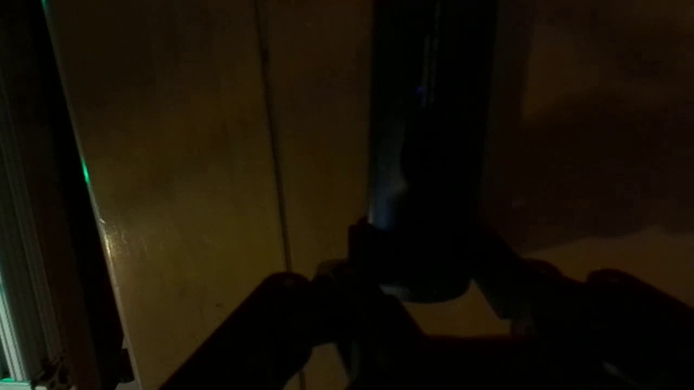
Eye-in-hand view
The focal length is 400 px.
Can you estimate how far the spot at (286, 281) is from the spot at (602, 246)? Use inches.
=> about 5.2 in
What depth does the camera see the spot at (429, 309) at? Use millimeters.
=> about 177 mm
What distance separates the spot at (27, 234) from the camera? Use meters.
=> about 0.300 m
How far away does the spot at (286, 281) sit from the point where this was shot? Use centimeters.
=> about 11.6 cm
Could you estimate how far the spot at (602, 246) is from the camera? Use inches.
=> about 6.5 in
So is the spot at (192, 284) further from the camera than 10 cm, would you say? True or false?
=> true
